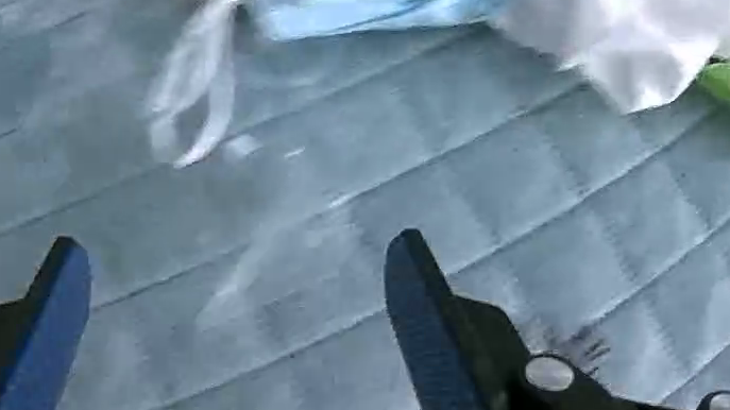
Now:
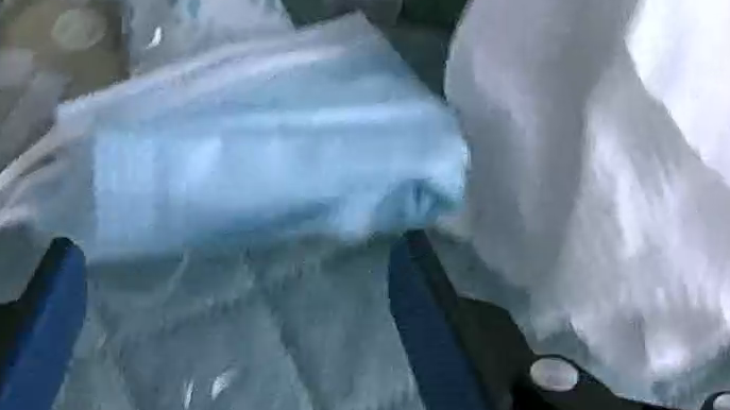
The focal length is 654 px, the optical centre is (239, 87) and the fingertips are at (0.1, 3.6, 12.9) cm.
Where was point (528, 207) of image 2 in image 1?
[547, 5]
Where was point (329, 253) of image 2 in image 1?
[427, 47]
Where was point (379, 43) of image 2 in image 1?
out of view
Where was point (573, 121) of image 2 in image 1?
out of view
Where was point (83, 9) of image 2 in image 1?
out of view
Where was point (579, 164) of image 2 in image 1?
out of view
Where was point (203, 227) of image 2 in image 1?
[358, 11]
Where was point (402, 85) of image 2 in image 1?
out of view
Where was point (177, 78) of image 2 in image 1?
out of view
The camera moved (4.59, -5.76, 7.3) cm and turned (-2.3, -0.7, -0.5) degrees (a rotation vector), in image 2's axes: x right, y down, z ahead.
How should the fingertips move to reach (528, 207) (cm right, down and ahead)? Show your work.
Same point in image 1: (547, 5)
Lens distortion: too large to triangulate
Depth by eye: about 12.1 cm
Right of the camera: about 5.8 cm
Down from the camera: about 2.4 cm
Offset = (right, down, depth) - fingertips = (5.8, 2.4, 12.1) - (0.1, 3.6, 12.9) = (5.7, -1.2, -0.8) cm
Between the fingers? no
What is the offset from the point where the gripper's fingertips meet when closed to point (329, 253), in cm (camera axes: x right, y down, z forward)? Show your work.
Same point in image 1: (427, 47)
Lens distortion: small
Without the rotation = (427, 47) rotated by (2.3, 0.7, 0.5) degrees = (437, 22)
Parallax in y = 22 - 253 = -231 px
Pixels from centre = 22 - 87 = -65 px
Depth = (focal length * move down - pixels from centre * move ahead) / parallax = (654 * (-5.76) - (-65) * 7.3) / (-231) = (-3767.04 - (-474.5)) / (-231) = -3292.54 / (-231) = 14.3 cm
Right of the camera = (x - centre x) * depth / focal length = (329 - 239) * 14.3 / 654 = 2.0 cm
Down from the camera = (y - centre y) * depth / focal length = (253 - 87) * 14.3 / 654 = 3.6 cm
Offset = (right, down, depth) - fingertips = (2.0, 3.6, 14.3) - (0.1, 3.6, 12.9) = (1.9, 0.0, 1.4) cm
Between the fingers? maybe
